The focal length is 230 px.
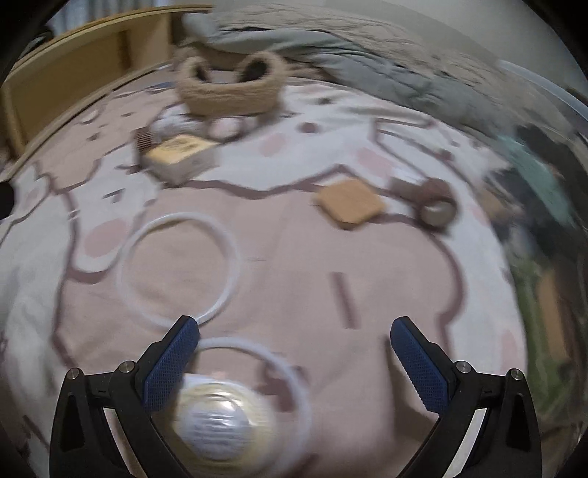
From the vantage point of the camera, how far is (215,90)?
182 mm

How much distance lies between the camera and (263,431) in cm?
8.2

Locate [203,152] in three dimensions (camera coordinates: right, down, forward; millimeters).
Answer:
(-83, -90, 177)

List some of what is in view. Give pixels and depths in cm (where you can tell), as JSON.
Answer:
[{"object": "round yellow-white disc", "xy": [221, 423], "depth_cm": 8.1}, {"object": "white ring", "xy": [180, 268]}]

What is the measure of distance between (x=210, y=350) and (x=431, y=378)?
10.3cm

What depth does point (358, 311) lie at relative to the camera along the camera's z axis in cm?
12.7

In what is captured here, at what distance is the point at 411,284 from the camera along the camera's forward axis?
141 mm

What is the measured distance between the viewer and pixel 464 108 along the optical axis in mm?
400

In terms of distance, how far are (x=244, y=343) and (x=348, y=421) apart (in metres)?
0.068

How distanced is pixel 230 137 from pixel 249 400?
0.259 m

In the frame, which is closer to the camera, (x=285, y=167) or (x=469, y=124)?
(x=285, y=167)

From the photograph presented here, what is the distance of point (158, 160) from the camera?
0.547 feet

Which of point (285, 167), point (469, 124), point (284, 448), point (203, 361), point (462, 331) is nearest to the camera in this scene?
point (284, 448)

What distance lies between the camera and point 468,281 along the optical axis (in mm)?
146

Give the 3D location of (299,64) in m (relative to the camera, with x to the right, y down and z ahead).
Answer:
(0.010, -0.531, 0.477)

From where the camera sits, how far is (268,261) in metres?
0.141

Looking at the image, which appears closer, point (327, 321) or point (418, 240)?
point (327, 321)

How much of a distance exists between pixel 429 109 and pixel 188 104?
1.954ft
